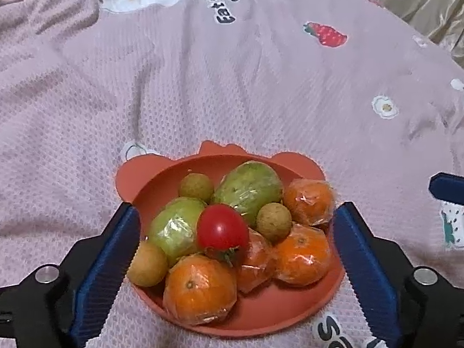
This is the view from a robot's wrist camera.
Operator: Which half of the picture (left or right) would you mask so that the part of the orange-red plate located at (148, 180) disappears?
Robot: left
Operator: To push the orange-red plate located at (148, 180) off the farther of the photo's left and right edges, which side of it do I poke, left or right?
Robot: left
